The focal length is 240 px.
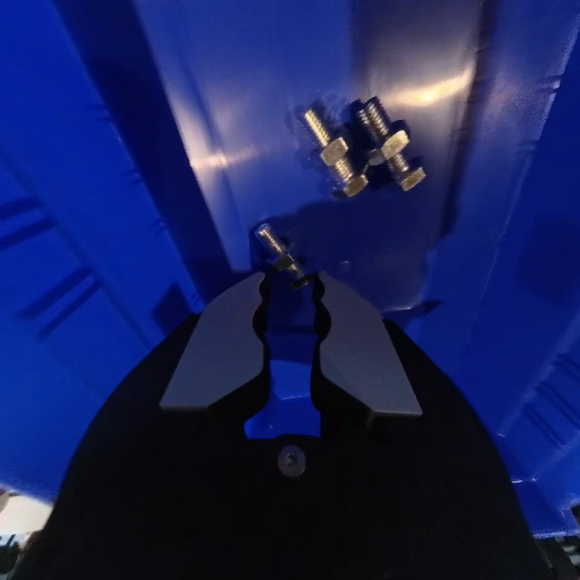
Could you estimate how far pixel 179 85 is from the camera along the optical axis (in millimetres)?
95

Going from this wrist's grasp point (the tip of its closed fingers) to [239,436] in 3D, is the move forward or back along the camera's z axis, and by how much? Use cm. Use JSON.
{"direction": "back", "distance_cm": 8.8}

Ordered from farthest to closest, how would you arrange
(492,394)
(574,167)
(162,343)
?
1. (492,394)
2. (574,167)
3. (162,343)

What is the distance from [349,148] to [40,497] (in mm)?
158

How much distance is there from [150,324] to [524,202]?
0.630ft

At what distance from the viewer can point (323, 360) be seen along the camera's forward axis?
3.04 inches

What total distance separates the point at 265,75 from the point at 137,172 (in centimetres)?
6.9

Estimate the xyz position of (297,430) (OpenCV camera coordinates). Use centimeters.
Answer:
(0.6, 11.7, 20.2)

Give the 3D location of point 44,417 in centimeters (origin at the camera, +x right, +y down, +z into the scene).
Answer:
(-6.7, 3.5, 6.6)

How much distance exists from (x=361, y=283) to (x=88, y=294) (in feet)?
0.443

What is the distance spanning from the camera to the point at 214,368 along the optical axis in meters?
0.073

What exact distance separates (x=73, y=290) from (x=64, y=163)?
1.64 inches

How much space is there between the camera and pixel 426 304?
167 millimetres

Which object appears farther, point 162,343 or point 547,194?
point 547,194

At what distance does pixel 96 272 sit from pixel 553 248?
0.196m

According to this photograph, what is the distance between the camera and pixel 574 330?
115 millimetres

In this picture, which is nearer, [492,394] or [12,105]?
[12,105]

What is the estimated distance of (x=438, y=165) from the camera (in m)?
0.117

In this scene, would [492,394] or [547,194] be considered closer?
[547,194]

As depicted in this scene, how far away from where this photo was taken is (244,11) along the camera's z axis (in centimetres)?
8.5

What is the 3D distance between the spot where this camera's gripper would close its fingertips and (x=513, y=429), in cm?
18.2

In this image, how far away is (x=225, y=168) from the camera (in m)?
0.113

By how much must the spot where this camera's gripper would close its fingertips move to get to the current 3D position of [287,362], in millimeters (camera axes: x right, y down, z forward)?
(-3, 66, 52)

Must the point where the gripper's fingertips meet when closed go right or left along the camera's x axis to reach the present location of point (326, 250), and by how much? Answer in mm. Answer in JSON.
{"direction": "right", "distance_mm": 20}

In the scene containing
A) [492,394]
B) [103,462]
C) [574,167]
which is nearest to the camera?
[103,462]

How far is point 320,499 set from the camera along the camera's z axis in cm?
4.5

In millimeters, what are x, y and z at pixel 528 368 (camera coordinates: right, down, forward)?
(140, 46, 142)
